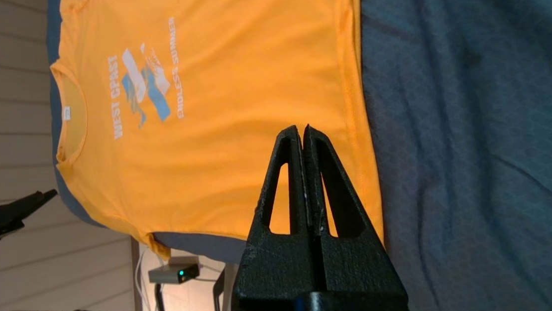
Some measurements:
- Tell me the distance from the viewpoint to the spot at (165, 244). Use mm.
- The z-distance from the camera to the spot at (165, 244) is 518 mm.
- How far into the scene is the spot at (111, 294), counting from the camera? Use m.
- The distance between the lens and the spot at (111, 294) is 1.429 m.
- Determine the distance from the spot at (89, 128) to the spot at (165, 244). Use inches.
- Between the spot at (89, 128) and the spot at (165, 244), the distance is 9.4 in.
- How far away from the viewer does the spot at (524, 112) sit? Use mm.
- In camera coordinates, the spot at (524, 112) has a depth of 207 mm.
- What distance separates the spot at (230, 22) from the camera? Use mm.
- Seen from the camera, the spot at (230, 22) lies at a depth of 348 mm.
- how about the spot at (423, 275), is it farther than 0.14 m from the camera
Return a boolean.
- true
